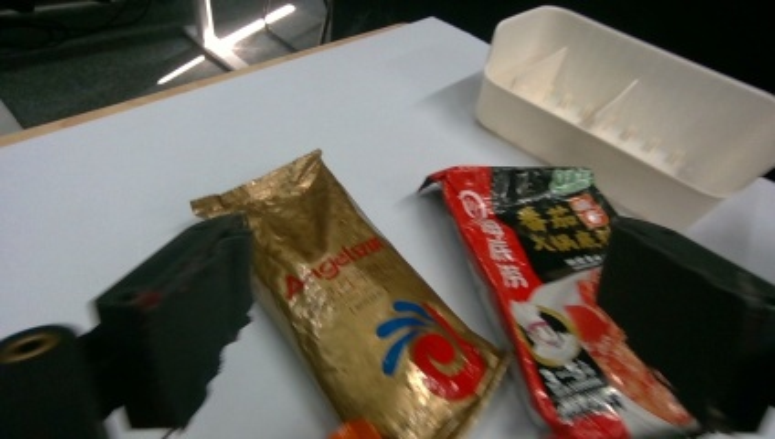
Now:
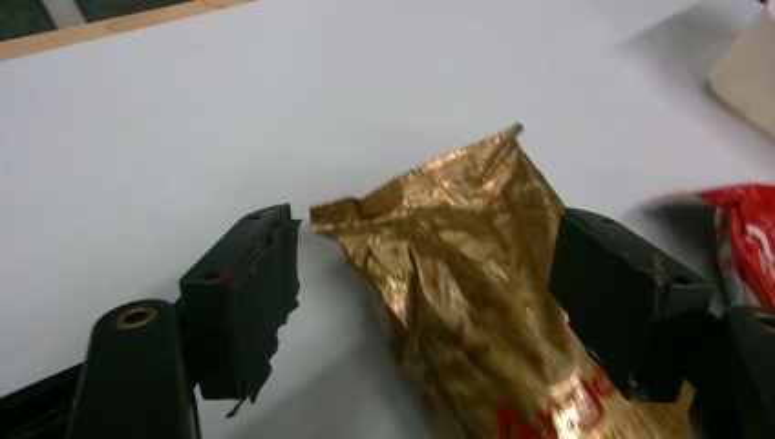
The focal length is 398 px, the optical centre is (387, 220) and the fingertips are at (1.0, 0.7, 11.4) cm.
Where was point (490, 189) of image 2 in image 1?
[304, 186]
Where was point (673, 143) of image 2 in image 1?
[447, 156]
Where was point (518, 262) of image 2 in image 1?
[311, 217]
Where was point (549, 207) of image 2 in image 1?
[331, 189]
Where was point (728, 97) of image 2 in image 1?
[487, 125]
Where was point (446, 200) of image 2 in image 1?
[277, 194]
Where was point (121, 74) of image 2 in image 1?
[72, 150]
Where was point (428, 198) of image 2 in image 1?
[265, 193]
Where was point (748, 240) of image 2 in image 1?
[460, 198]
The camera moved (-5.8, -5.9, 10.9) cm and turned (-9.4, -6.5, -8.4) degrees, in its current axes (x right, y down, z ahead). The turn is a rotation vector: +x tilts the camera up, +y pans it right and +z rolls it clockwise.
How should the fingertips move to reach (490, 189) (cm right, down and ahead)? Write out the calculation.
Match in image 1: (304, 186)
Lens distortion: small
Without the rotation = (304, 186) rotated by (9.4, 6.5, 8.4) degrees = (359, 111)
Shift in x = 359 - 490 = -131 px
Pixels from centre = 359 - 387 = -28 px
Depth = (focal length × move right - pixels from centre × move ahead) / shift = (398 × (-5.8) - (-28) × 10.9) / (-131) = (-2308.4 - (-305.2)) / (-131) = -2003.2 / (-131) = 15.3 cm
Right of the camera = (x - centre x) × depth / focal length = (490 - 387) × 15.3 / 398 = 4.0 cm
Down from the camera = (y - centre y) × depth / focal length = (189 - 220) × 15.3 / 398 = -1.2 cm
Offset = (right, down, depth) - fingertips = (4.0, -1.2, 15.3) - (1.0, 0.7, 11.4) = (3.0, -1.9, 3.9) cm
Between the fingers? no
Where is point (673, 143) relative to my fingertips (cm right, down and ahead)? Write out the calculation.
Match in image 1: (447, 156)
Lens distortion: small
Without the rotation = (447, 156) rotated by (9.4, 6.5, 8.4) degrees = (512, 98)
Shift in x = 512 - 673 = -161 px
Pixels from centre = 512 - 387 = 125 px
Depth = (focal length × move right - pixels from centre × move ahead) / shift = (398 × (-5.8) - 125 × 10.9) / (-161) = (-2308.4 - 1362.5) / (-161) = -3670.9 / (-161) = 22.8 cm
Right of the camera = (x - centre x) × depth / focal length = (673 - 387) × 22.8 / 398 = 16.4 cm
Down from the camera = (y - centre y) × depth / focal length = (143 - 220) × 22.8 / 398 = -4.4 cm
Offset = (right, down, depth) - fingertips = (16.4, -4.4, 22.8) - (1.0, 0.7, 11.4) = (15.4, -5.1, 11.4) cm
Between the fingers? no
